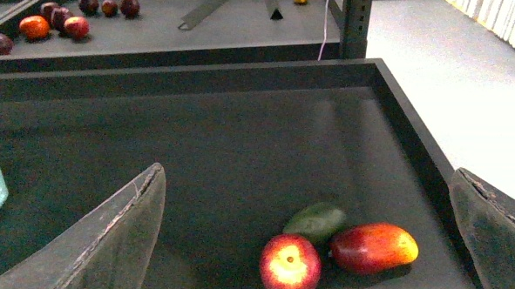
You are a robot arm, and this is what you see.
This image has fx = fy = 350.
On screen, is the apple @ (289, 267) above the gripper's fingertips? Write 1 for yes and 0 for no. 0
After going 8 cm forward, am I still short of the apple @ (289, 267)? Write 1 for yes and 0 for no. 1
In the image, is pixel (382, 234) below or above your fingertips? below
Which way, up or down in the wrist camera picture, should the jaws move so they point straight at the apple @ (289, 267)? down
